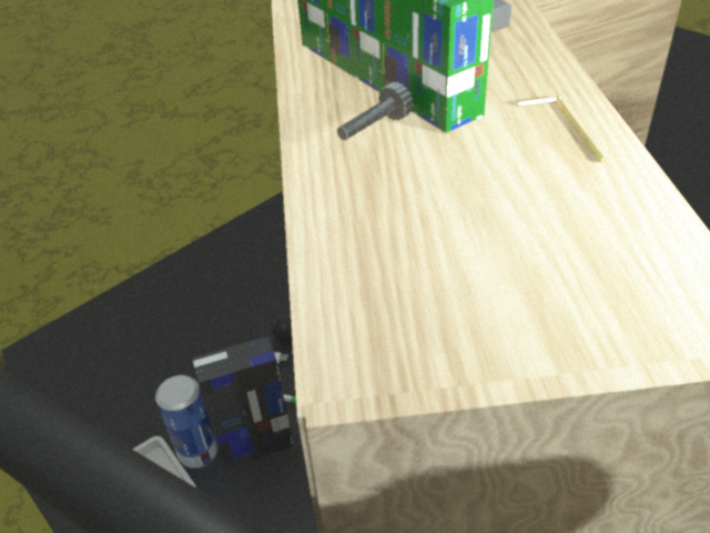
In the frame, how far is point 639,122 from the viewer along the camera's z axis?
0.897 m

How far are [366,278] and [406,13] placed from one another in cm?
18.3

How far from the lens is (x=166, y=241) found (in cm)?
229.1

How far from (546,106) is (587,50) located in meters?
0.346

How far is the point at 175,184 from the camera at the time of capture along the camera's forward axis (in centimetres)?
252.7

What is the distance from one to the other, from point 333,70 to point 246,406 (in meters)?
0.472

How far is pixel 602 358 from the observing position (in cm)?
32.1

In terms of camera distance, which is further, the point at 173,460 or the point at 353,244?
the point at 173,460

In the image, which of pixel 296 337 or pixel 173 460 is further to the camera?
pixel 173 460

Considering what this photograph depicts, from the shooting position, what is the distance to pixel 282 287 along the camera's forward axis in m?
1.186

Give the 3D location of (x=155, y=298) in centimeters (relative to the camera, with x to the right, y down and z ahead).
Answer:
(-33.3, 5.3, 118.2)

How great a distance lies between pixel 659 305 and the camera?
34.3 centimetres

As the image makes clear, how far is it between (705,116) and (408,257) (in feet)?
4.464

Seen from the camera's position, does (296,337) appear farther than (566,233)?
No

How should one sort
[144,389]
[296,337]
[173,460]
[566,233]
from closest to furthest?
[296,337] < [566,233] < [173,460] < [144,389]

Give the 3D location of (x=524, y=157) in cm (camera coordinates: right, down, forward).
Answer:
(10.4, -6.7, 44.2)

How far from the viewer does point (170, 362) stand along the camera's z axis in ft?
3.525

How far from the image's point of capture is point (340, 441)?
310 millimetres

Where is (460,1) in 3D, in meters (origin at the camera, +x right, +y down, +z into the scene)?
(0.061, -0.153, 0.414)

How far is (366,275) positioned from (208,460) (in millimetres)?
645

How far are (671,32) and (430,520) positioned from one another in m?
0.690

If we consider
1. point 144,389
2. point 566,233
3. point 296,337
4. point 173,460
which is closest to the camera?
point 296,337

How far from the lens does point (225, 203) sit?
242.7cm
